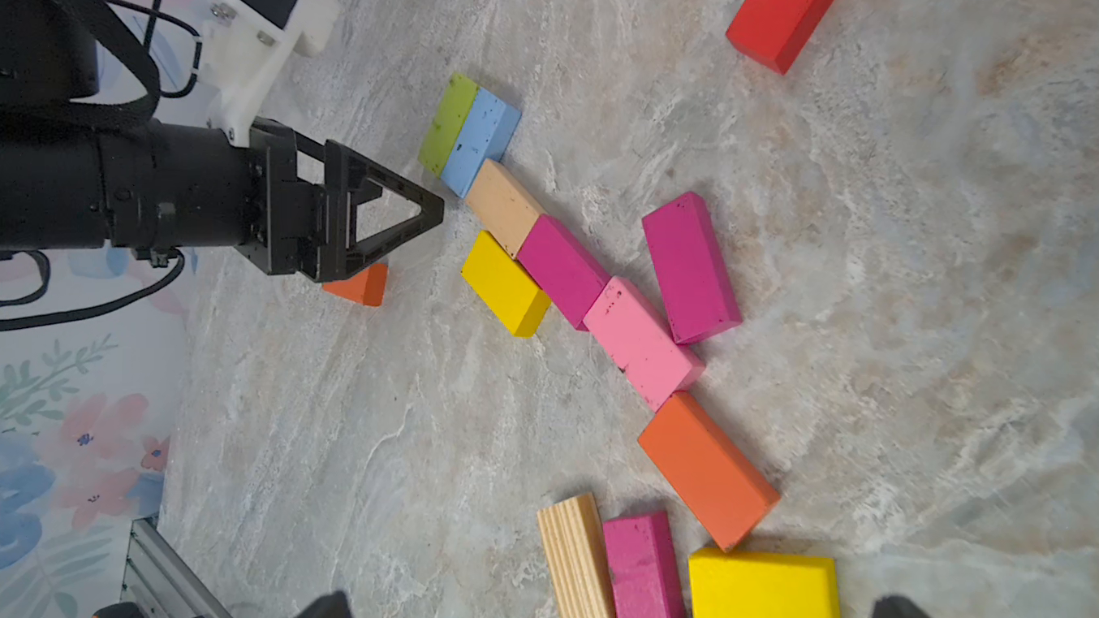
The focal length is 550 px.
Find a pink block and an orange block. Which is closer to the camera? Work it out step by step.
Pink block: at (679, 229), depth ≈ 25.5 cm
Orange block: at (728, 493), depth ≈ 22.9 cm
Comparison: 22.9 < 25.5
Closer to the camera: orange block
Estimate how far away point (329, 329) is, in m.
0.440
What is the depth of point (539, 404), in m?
0.313
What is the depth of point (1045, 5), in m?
0.198
